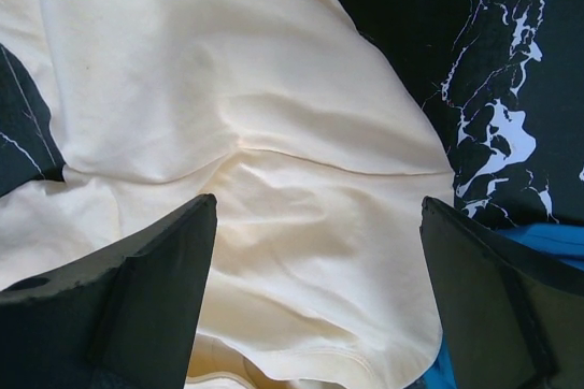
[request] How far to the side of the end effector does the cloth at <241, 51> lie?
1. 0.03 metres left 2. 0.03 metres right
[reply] 1
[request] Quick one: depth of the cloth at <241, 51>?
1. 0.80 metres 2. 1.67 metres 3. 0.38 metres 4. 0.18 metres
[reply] 4
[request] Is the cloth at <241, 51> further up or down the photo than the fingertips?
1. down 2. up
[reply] 2
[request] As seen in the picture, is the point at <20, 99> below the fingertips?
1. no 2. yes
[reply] 1
